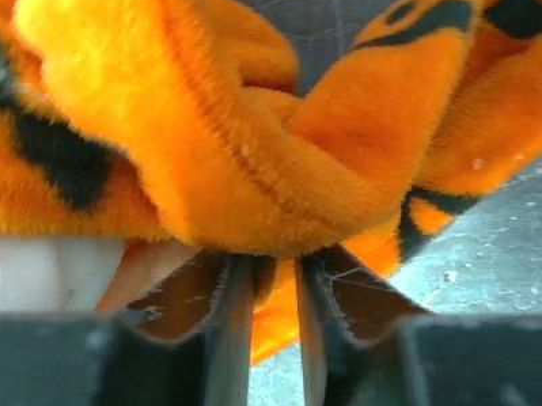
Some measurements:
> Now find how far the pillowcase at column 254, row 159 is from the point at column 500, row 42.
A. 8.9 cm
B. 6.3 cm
A.
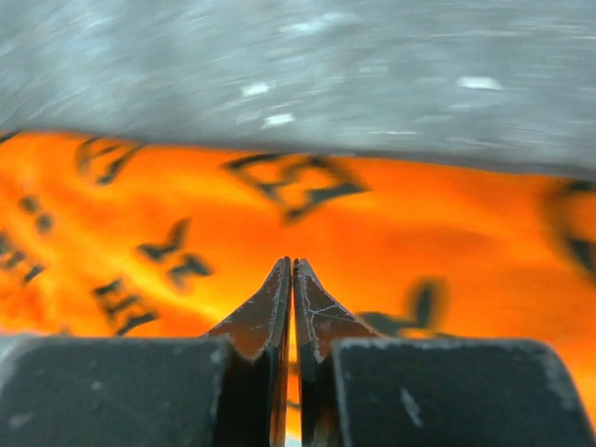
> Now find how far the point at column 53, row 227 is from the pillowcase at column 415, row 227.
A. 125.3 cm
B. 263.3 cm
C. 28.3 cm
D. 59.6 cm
C.
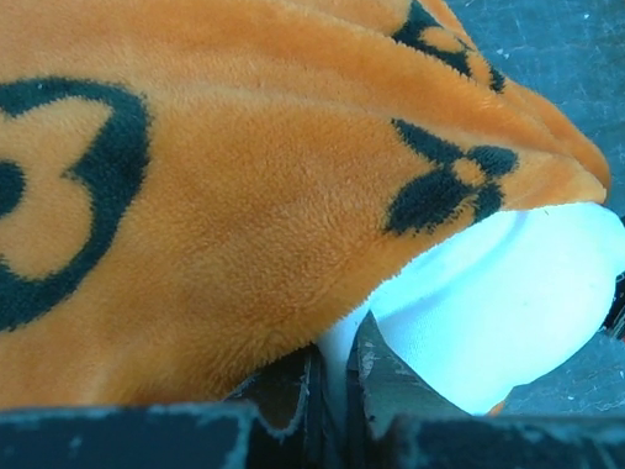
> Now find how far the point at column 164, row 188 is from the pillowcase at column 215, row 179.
1.4 cm
